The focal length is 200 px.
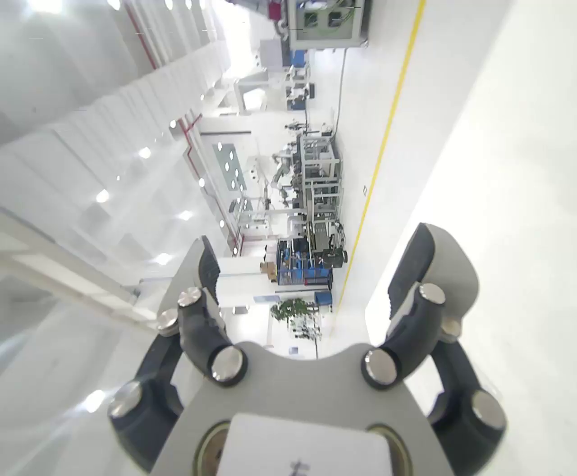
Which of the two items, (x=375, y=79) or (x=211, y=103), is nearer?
(x=375, y=79)

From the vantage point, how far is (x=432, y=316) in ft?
0.225

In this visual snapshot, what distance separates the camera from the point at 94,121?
9.847ft

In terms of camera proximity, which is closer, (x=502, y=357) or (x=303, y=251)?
(x=502, y=357)

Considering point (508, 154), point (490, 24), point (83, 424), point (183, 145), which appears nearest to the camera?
point (508, 154)

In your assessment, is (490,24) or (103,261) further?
(103,261)

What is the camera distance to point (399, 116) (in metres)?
1.839

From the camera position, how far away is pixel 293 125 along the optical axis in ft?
18.886

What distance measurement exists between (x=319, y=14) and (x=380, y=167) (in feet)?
5.927

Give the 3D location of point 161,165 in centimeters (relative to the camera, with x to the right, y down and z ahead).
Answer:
(-308.2, -122.3, 427.3)

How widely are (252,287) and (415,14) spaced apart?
5713 mm

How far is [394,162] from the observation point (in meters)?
1.964

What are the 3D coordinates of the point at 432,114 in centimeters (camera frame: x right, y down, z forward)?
(87.3, -74.5, 138.5)

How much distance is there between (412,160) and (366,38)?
1845 mm

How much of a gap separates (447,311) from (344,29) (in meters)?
3.165

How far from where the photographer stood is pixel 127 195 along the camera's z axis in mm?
3689

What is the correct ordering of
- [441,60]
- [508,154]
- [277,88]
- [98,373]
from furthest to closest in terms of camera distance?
[277,88], [98,373], [441,60], [508,154]

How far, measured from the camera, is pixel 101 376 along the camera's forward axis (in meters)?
3.627

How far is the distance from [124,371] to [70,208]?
3.604 metres

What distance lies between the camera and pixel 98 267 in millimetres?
3206

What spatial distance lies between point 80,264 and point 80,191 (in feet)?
3.497

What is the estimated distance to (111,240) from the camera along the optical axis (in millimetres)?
3300

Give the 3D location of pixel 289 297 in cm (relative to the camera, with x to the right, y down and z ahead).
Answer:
(-46.6, 209.3, 560.3)
